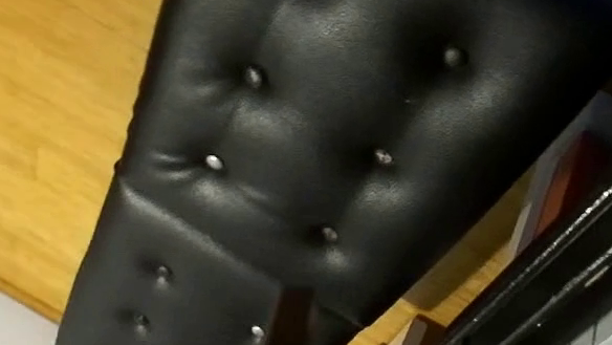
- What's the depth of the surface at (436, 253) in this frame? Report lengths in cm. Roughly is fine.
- 78 cm
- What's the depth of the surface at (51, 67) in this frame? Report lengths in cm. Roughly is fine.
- 164 cm
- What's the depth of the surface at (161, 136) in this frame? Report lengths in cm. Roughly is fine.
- 84 cm
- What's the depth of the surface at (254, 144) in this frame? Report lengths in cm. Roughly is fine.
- 78 cm
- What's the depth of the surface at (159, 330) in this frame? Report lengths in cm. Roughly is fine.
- 109 cm
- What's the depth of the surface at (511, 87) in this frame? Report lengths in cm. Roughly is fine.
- 62 cm
